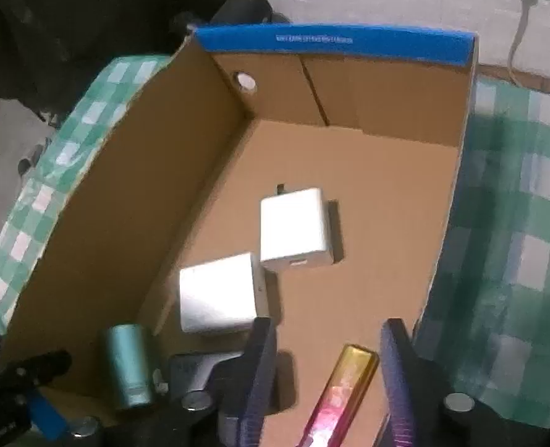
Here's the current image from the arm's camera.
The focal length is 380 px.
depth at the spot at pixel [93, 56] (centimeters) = 69.1
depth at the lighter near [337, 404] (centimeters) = 21.8
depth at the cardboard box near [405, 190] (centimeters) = 28.0
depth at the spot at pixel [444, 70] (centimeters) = 21.6
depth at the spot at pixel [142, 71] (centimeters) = 50.5
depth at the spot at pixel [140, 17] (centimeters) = 72.1
